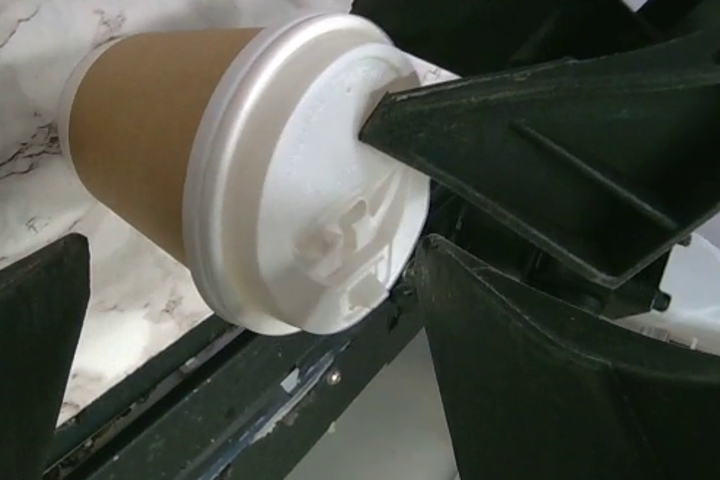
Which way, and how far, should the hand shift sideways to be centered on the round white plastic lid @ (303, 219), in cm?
1.3 centimetres to the right
